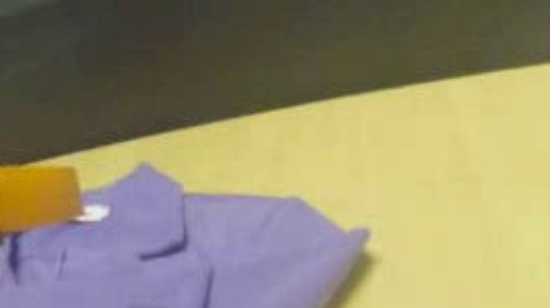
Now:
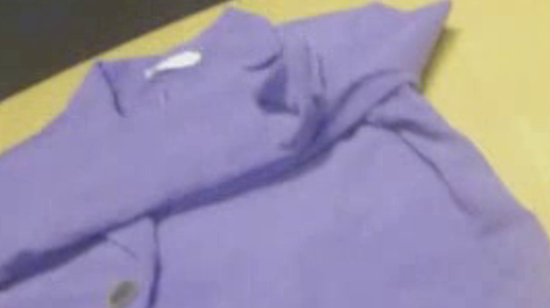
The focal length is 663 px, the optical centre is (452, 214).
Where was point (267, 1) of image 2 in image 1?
[201, 147]
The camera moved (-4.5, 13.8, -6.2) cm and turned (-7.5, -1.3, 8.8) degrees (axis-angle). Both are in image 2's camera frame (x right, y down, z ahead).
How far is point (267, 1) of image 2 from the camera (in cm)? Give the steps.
Same point in image 1: (201, 147)
Lens distortion: too large to triangulate
Estimated depth ≈ 65.6 cm
